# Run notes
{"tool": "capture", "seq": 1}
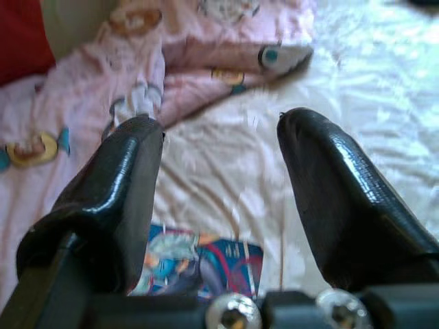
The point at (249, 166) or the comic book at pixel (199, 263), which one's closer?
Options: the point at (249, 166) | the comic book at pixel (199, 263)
the comic book at pixel (199, 263)
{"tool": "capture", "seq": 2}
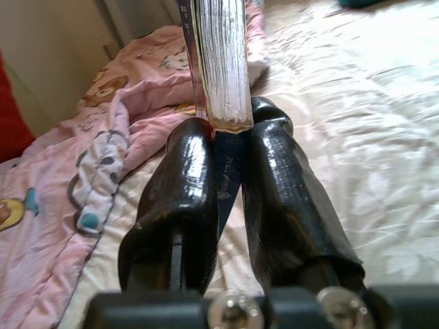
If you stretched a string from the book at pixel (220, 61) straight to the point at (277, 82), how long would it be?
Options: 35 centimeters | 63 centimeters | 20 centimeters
63 centimeters
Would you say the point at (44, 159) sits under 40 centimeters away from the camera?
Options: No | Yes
No
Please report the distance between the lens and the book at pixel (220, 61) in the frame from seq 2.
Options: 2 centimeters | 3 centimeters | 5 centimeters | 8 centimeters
8 centimeters
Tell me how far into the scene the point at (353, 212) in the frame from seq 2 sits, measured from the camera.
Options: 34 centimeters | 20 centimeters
34 centimeters
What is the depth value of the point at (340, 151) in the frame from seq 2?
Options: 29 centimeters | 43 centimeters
43 centimeters
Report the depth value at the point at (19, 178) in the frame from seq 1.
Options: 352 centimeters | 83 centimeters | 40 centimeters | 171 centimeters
40 centimeters
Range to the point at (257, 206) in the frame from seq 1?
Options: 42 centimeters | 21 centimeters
42 centimeters
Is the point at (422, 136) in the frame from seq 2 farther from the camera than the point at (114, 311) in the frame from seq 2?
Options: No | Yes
Yes
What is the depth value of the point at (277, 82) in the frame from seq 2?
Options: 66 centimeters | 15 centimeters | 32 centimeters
66 centimeters
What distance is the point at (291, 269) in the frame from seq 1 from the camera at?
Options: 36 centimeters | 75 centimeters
36 centimeters
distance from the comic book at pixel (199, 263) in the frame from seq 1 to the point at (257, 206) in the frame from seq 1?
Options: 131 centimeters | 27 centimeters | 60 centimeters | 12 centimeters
12 centimeters
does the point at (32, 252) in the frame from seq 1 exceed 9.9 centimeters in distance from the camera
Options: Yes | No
No
